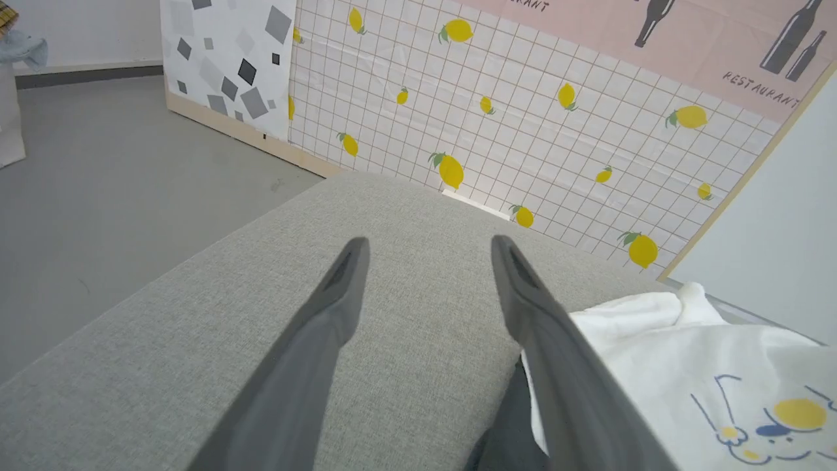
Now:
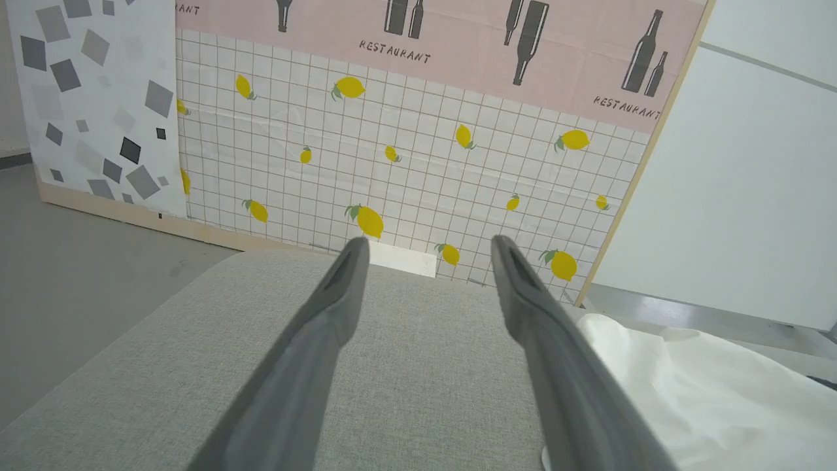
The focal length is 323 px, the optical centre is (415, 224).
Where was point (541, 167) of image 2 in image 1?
[644, 142]
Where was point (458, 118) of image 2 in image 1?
[565, 76]
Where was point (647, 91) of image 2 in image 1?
[790, 75]
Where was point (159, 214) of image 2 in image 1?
[264, 135]
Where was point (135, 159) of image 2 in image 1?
[250, 81]
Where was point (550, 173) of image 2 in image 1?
[654, 149]
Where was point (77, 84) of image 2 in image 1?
[208, 3]
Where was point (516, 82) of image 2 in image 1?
[639, 44]
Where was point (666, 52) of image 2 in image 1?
[824, 32]
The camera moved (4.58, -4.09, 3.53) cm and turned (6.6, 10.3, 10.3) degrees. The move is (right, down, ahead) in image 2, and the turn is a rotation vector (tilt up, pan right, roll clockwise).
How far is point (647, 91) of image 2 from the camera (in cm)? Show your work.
In image 1: (790, 75)
Lens distortion: too large to triangulate
Estimated depth: about 77.7 cm
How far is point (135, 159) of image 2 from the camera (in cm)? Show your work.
In image 1: (250, 81)
Lens distortion: too large to triangulate
Estimated depth: about 96.1 cm
